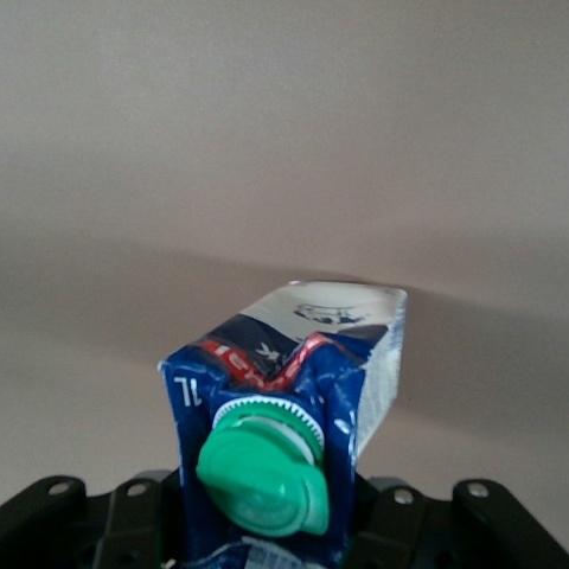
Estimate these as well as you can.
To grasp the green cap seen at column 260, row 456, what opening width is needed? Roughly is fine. 3 centimetres
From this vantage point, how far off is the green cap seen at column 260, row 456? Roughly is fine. 10 centimetres
